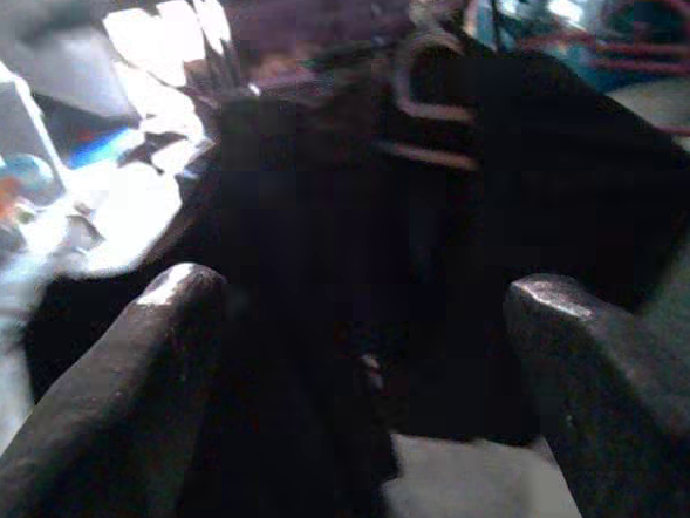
1. Less than 2.8 cm between the lens and the point at (x=687, y=387)? Answer in JSON.
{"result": false}
2. Give me the depth of the point at (x=27, y=366). (in cm) Answer in JSON.
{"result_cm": 27.6}
3. closest to cam between the point at (x=414, y=65) and the point at (x=637, y=475)? Answer in JSON.
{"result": "point at (x=637, y=475)"}
4. Next, the distance between the point at (x=391, y=163) and the point at (x=321, y=138). (in cm) Answer in JSON.
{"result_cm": 6.6}
